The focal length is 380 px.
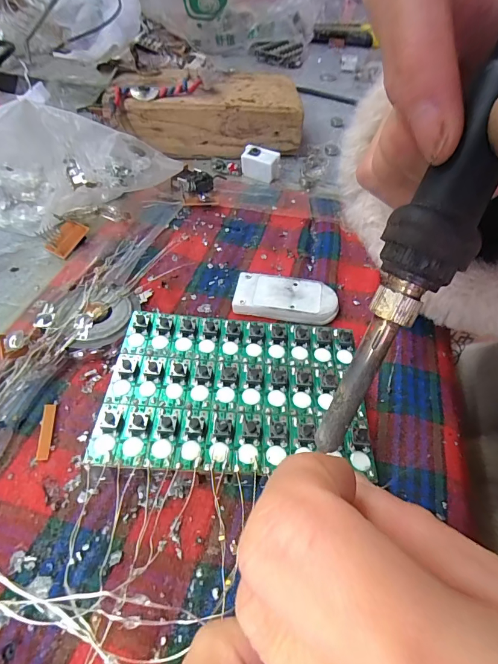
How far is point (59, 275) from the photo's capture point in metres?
0.197

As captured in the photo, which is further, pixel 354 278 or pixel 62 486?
pixel 354 278

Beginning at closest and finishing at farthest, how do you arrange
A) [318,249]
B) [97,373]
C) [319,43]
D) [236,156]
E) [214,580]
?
[214,580], [97,373], [318,249], [236,156], [319,43]

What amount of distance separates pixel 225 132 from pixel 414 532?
0.285 m

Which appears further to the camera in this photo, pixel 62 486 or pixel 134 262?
pixel 134 262

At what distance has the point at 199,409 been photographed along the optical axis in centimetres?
13.9

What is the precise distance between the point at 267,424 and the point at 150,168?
168 millimetres

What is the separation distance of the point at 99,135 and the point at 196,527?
208 millimetres

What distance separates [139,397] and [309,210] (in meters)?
0.173

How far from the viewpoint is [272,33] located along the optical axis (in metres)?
0.493

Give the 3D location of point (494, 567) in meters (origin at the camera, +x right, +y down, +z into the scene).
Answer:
(0.051, 0.048, 0.078)

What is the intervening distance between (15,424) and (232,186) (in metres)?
0.197

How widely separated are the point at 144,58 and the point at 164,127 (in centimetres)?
25.6

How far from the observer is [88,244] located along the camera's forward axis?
218mm

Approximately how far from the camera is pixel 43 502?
13.0 cm

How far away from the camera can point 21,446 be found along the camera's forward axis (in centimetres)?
14.1

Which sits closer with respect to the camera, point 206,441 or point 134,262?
point 206,441

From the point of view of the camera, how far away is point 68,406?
0.153 metres

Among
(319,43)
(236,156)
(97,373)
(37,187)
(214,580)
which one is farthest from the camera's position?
(319,43)

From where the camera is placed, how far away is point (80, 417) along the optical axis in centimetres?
15.0

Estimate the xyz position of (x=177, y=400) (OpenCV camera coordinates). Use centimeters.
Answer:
(-2.6, 2.5, 14.0)

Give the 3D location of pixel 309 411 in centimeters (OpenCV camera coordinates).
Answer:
(2.2, 2.9, 14.1)

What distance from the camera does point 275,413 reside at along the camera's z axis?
5.50 inches
